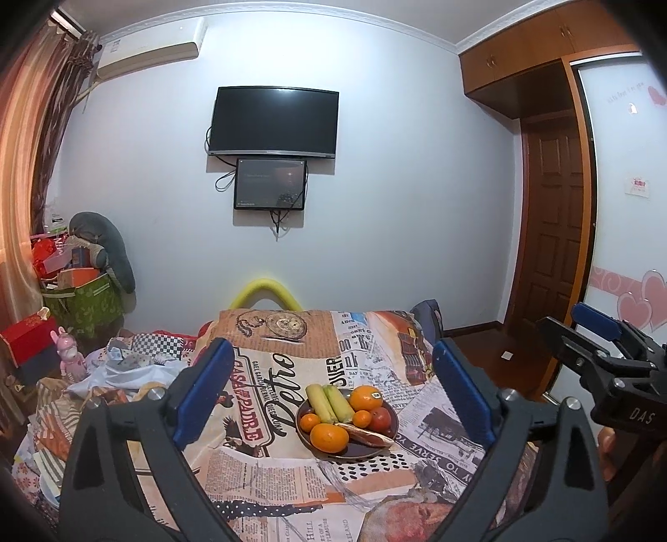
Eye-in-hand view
Question: The newspaper-print tablecloth at 259,467 and the point at 532,366: which is further from the camera?
Answer: point at 532,366

Question: Give the depth of the brownish sweet potato at 366,435 relative to the camera. (in m) Leave out the unit.
Answer: 0.36

Question: Which is closer to where the photo was taken from, the point at 435,254 or the point at 357,148?
Answer: point at 357,148

